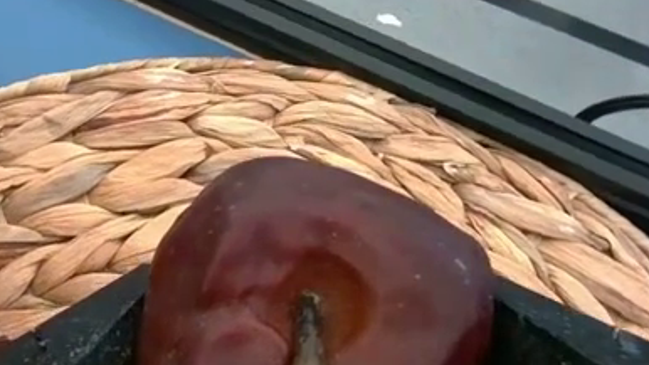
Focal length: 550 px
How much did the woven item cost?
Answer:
I can't tell its cost from the photo.
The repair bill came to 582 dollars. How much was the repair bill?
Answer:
The repair bill was 582 dollars.
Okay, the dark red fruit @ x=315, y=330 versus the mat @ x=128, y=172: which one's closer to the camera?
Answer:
The dark red fruit
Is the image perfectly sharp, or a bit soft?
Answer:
It is a bit soft, with fine details slightly blurred.
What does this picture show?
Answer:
A shiny, dark red, rounded object with a stem sits between black gripper parts, with a braided straw-coloured mat behind it.
